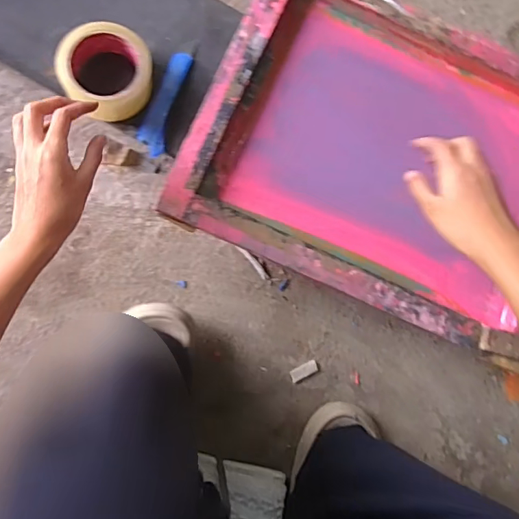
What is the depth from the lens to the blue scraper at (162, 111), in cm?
56.6
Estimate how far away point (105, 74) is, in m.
0.51
